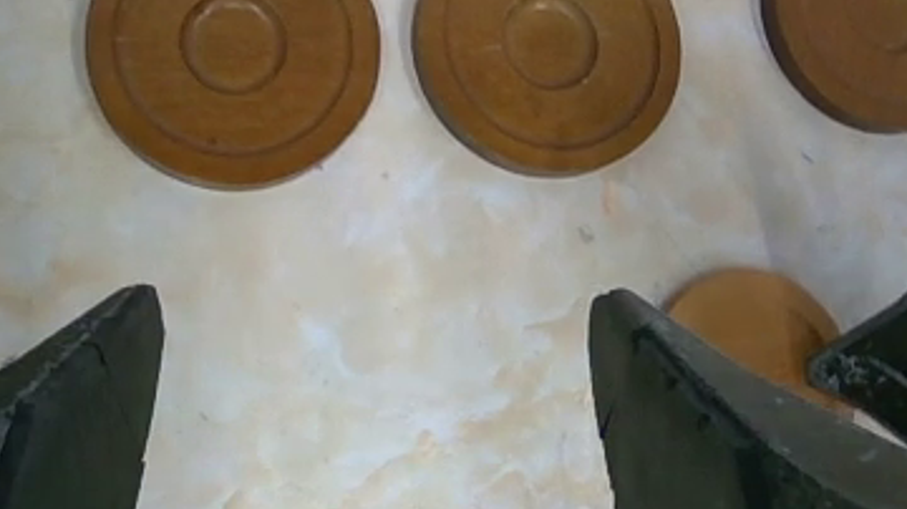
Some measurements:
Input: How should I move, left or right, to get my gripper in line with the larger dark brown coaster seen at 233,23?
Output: Left
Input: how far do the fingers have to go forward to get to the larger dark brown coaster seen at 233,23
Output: 0.206 m
